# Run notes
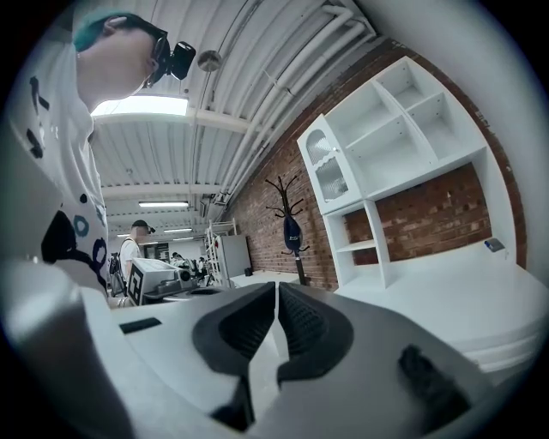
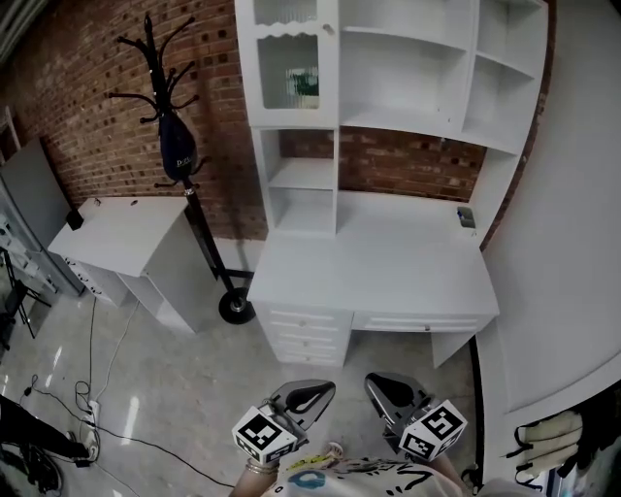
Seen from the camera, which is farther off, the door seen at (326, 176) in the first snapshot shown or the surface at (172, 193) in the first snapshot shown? The surface at (172, 193) in the first snapshot shown
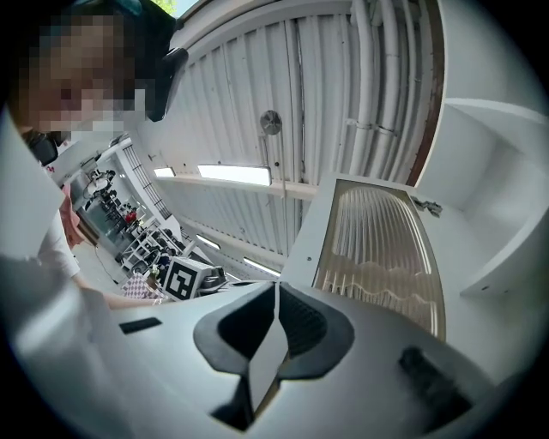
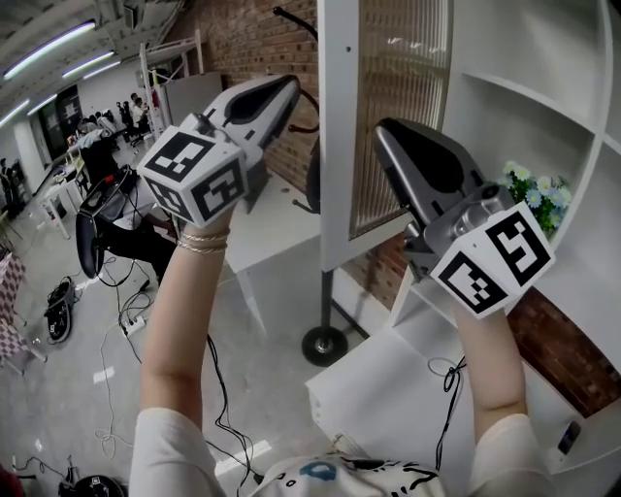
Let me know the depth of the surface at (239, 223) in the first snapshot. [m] 3.12 m
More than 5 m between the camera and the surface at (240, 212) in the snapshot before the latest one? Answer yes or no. No
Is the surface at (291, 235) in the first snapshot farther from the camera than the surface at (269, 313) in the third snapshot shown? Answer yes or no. Yes
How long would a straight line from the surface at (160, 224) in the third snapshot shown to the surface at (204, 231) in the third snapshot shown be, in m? 2.53 m
